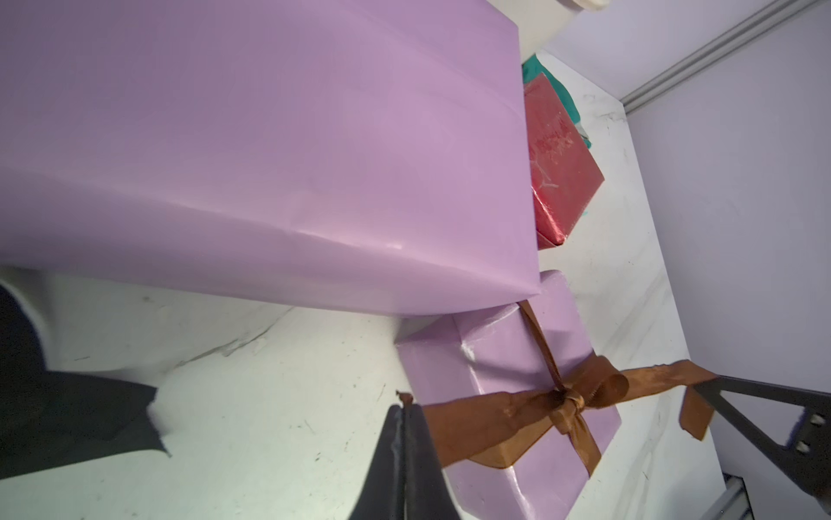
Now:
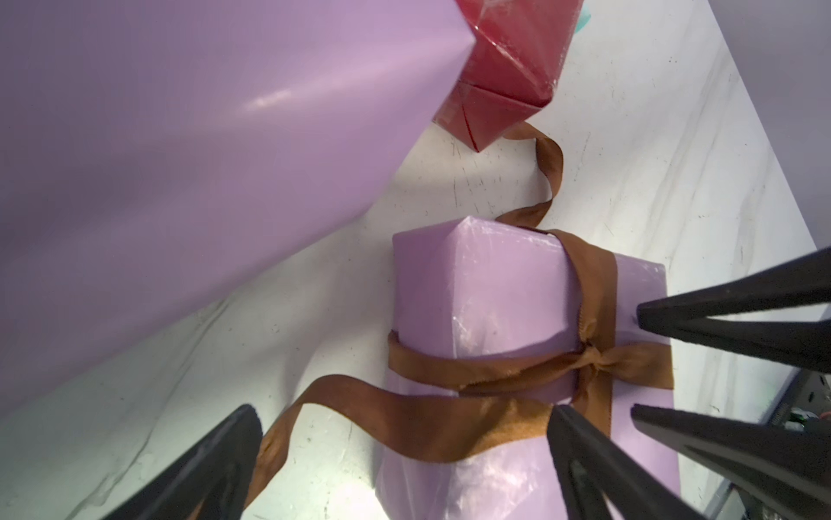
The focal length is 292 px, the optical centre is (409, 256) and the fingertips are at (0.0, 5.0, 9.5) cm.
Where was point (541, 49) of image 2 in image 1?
[563, 216]
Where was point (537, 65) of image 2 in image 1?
[559, 223]
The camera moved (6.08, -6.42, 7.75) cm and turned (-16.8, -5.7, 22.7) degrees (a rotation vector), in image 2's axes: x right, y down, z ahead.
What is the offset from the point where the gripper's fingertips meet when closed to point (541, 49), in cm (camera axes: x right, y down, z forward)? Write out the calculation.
Match in image 1: (563, 216)
Lens distortion: small
With the camera's turn undone = (563, 216) rotated by (16.8, 5.7, -22.7) degrees = (573, 42)
Disparity in x = 573 - 541 = 32 px
Pixels from centre = 573 - 409 = 164 px
Depth = (focal length * move right - pixels from centre * move ahead) / disparity = (292 * 6.08 - 164 * 7.75) / 32 = (1775.36 - 1271) / 32 = 504.36 / 32 = 15.8 cm
Right of the camera ≈ 7.2 cm
Down from the camera ≈ -10.5 cm
From the fingertips = (right, down, depth) - fingertips = (7.2, -10.5, 15.8) - (0.0, 5.0, 9.5) = (7.2, -15.5, 6.3) cm
Between the fingers? no
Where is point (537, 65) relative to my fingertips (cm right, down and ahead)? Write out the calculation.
Match in image 1: (559, 223)
Lens distortion: small
With the camera's turn undone = (559, 223) rotated by (16.8, 5.7, -22.7) degrees = (570, 53)
Disparity in x = 570 - 537 = 33 px
Pixels from centre = 570 - 409 = 161 px
Depth = (focal length * move right - pixels from centre * move ahead) / disparity = (292 * 6.08 - 161 * 7.75) / 33 = (1775.36 - 1247.75) / 33 = 527.61 / 33 = 16.0 cm
Right of the camera ≈ 7.1 cm
Down from the camera ≈ -9.8 cm
From the fingertips = (right, down, depth) - fingertips = (7.1, -9.8, 16.0) - (0.0, 5.0, 9.5) = (7.1, -14.8, 6.5) cm
Between the fingers? no
